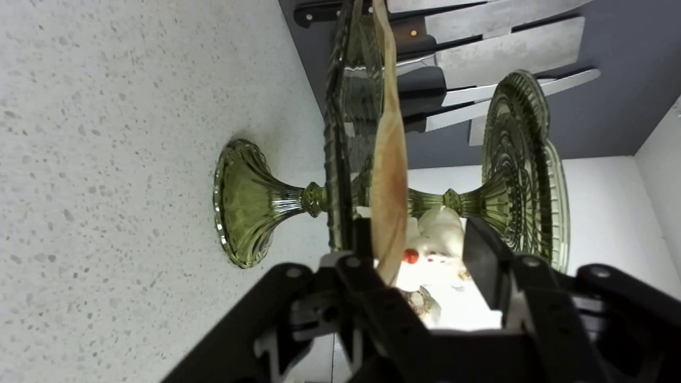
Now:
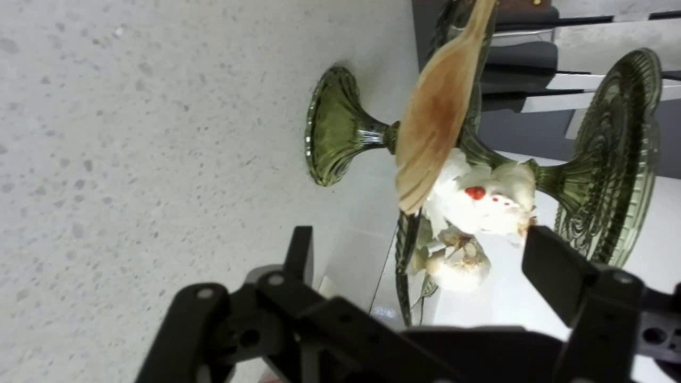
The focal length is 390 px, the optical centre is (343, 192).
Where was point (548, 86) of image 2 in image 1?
[442, 104]
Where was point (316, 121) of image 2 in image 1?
[224, 205]
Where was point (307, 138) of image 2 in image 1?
[219, 226]
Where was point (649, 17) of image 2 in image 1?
[511, 30]
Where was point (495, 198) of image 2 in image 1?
[429, 258]
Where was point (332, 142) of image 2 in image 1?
[247, 222]
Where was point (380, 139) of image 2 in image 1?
[298, 205]
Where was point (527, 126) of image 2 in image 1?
[433, 143]
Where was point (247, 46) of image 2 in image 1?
[120, 156]
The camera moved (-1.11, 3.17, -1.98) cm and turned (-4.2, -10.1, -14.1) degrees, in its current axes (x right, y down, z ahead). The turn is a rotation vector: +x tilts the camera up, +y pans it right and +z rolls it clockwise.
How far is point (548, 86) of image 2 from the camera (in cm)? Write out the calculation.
In image 1: (442, 104)
Lens distortion: small
With the camera's turn undone = (442, 104) rotated by (4.2, 10.1, 14.1) degrees = (546, 105)
Shift in y = 105 − 86 = 19 px
Pixels from centre = 105 − 192 = -87 px
Depth = (focal length × move down − pixels from centre × move ahead) ÷ shift = (390 × 3.17 − (-87) × (-1.98)) ÷ 19 = (1236.3 − 172.26) ÷ 19 = 1064.04 ÷ 19 = 56.0 cm
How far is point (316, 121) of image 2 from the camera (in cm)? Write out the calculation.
In image 1: (224, 205)
Lens distortion: small
With the camera's turn undone = (224, 205) rotated by (4.2, 10.1, 14.1) degrees = (299, 157)
Shift in y = 157 − 121 = 36 px
Pixels from centre = 157 − 192 = -35 px
Depth = (focal length × move down − pixels from centre × move ahead) ÷ shift = (390 × 3.17 − (-35) × (-1.98)) ÷ 36 = (1236.3 − 69.3) ÷ 36 = 1167 ÷ 36 = 32.4 cm
